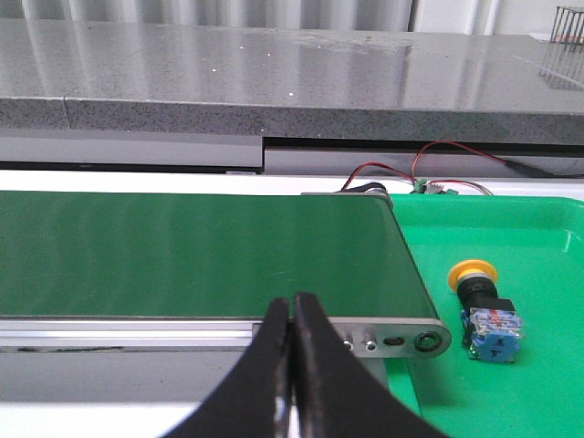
the green tray at pixel 537,237 L/R of the fingertips ... Right.
distance, fingertips to the button at pixel 484,309 ... 25.1 cm.
the green tray at pixel 537,237 along-axis offset from the jaw tips ... 33.1 cm.
